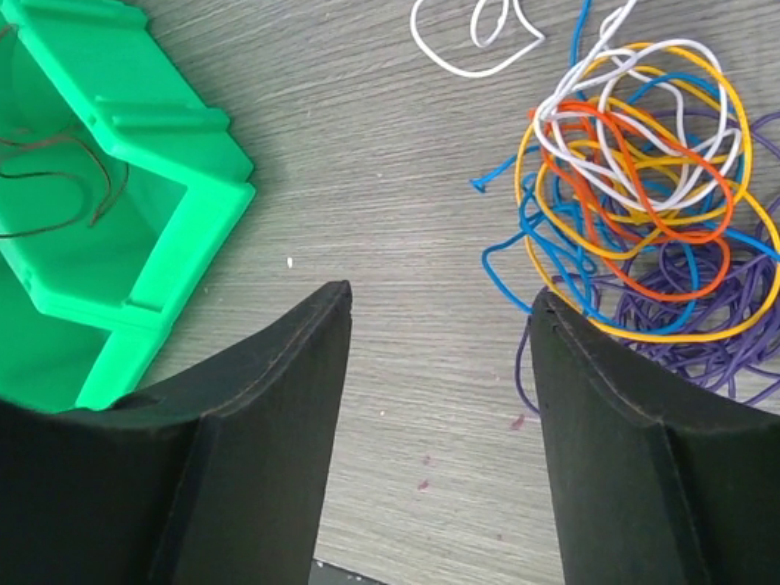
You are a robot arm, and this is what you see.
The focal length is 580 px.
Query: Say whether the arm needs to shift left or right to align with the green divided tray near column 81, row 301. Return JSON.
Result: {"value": "left"}
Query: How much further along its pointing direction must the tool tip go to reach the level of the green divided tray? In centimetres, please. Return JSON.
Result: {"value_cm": 8.9}
